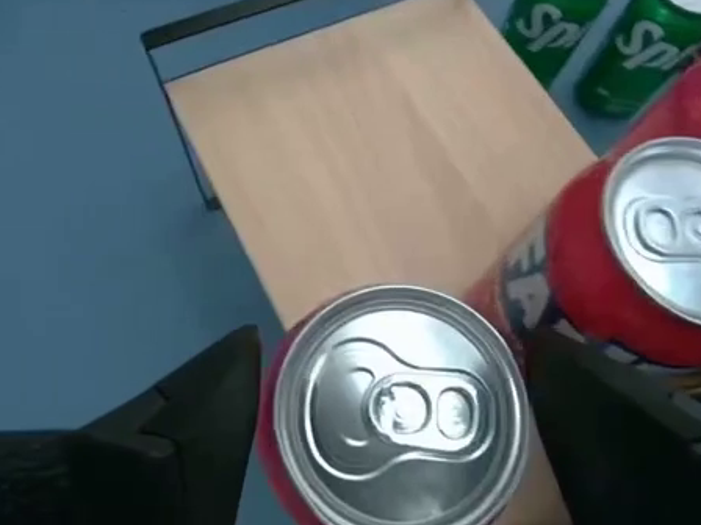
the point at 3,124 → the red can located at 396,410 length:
0.469 m
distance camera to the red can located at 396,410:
0.094 m
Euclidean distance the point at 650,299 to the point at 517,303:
0.043 m
